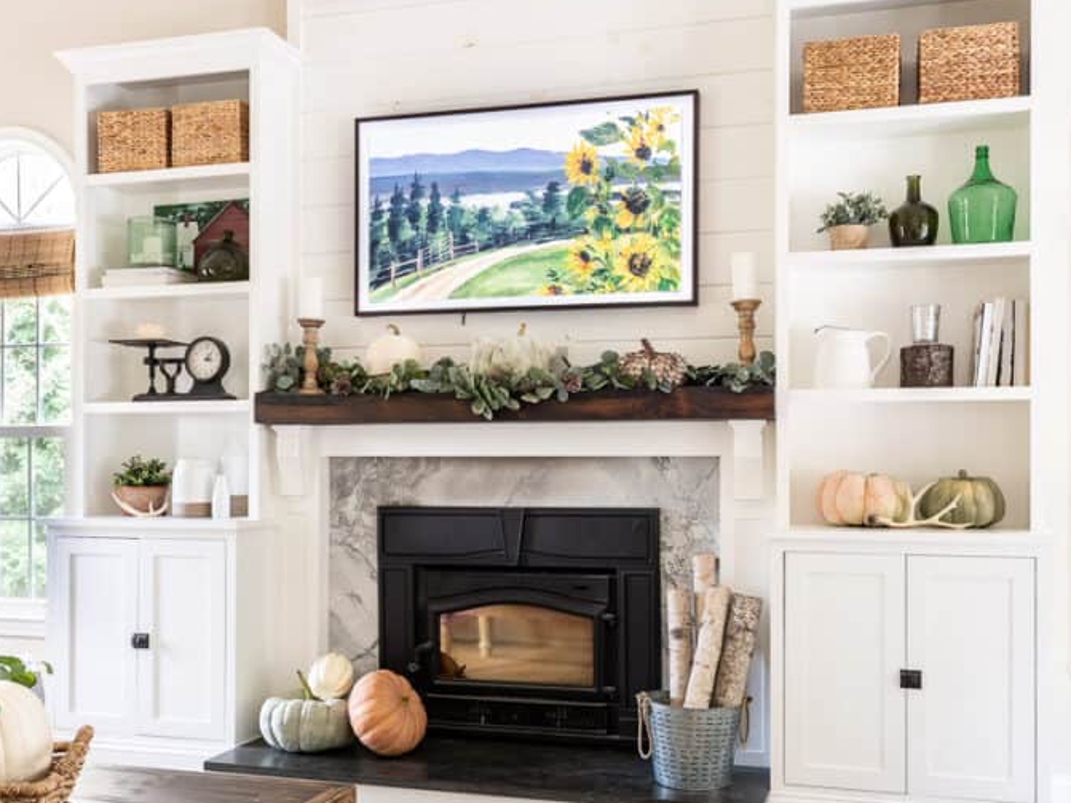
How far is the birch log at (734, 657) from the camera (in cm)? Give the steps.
Edges: (747, 594), (727, 708)
Physical size ≈ 35.6 cm
Size in pixels = √((747 - 727)² + (708 - 594)²) = 116 px
Focal length ≈ 1160 px
Depth = focal length · physical size / size in pixels = 1160 · 35.6 / 116 = 356.0 cm
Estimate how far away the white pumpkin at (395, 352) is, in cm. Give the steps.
Edges: (370, 372), (409, 336)
Physical size ≈ 18.4 cm
Size in pixels = √((409 - 370)² + (372 - 336)²) = 53 px
Depth = focal length · physical size / size in pixels = 1160 · 18.4 / 53 = 402.7 cm
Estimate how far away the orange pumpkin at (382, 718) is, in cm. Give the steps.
Edges: (386, 668), (386, 757)
Physical size ≈ 29.8 cm
Size in pixels = 757 - 668 = 89 px
Depth = focal length · physical size / size in pixels = 1160 · 29.8 / 89 = 388.4 cm
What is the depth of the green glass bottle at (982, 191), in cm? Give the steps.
Edges: (980, 144), (980, 244)
Physical size ≈ 30.3 cm
Size in pixels = 244 - 144 = 100 px
Depth = focal length · physical size / size in pixels = 1160 · 30.3 / 100 = 351.5 cm
